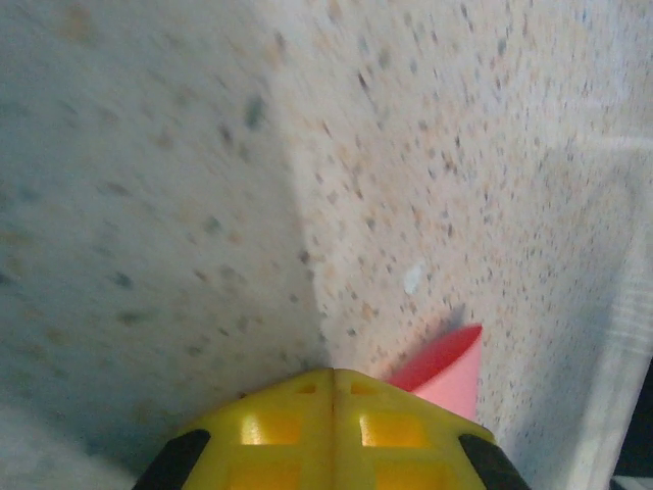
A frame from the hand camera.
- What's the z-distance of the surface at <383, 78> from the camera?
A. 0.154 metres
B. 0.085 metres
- B
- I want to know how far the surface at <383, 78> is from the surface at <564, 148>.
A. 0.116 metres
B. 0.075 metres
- A
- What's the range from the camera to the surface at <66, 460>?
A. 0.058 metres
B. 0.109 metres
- A
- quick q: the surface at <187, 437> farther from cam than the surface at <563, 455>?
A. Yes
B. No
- B
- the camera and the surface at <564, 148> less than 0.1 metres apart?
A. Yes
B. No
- B
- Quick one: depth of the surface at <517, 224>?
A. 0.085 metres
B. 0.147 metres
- B
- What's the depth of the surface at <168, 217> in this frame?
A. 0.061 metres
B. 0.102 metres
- A
